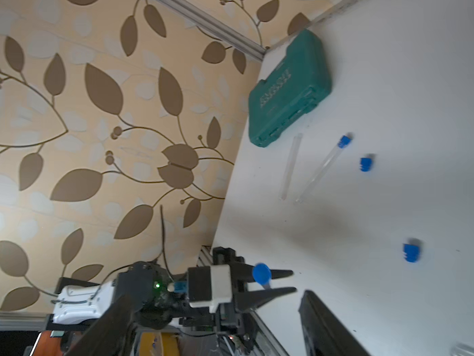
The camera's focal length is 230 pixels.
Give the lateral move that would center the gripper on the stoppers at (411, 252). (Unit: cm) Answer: 26.0 cm to the right.
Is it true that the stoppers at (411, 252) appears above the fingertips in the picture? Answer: Yes.
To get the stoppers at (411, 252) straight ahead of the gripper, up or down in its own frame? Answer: Down.
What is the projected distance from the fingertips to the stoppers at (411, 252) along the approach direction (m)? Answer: 0.165 m.
